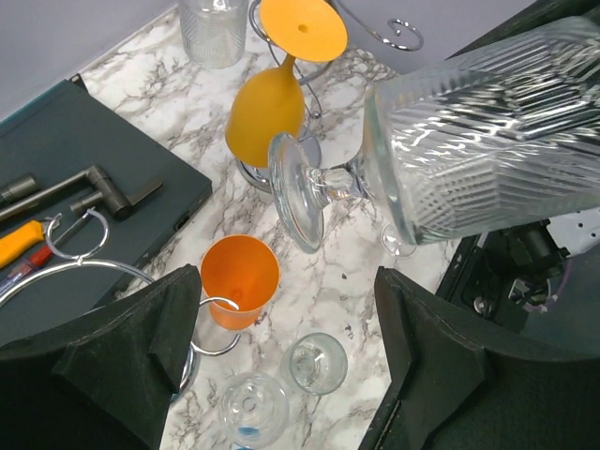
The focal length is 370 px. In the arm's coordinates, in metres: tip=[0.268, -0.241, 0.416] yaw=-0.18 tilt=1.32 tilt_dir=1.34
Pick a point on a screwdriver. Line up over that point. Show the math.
Screwdriver: pixel (38, 260)
Going straight down, the gripper lands at: (243, 366)
Error right in the image ≈ -0.259 m
Error up in the image ≈ 0.111 m
Image right, in the arm's axes = (cos(yaw), sin(yaw)) = (cos(-0.18), sin(-0.18)) = (0.984, -0.179)
Image up, in the arm's axes = (-sin(yaw), cos(yaw)) = (0.179, 0.984)
Move = error right * image right + error up * image up = -0.259 * (0.984, -0.179) + 0.111 * (0.179, 0.984) = (-0.235, 0.156) m
New position = tip + move = (0.268, -0.241) + (-0.235, 0.156) = (0.033, -0.085) m
Length of the move = sqrt((-0.235)^2 + 0.156^2) = 0.282 m
Lined up before moving (within 0.02 m)? 0.282 >= 0.02, so no
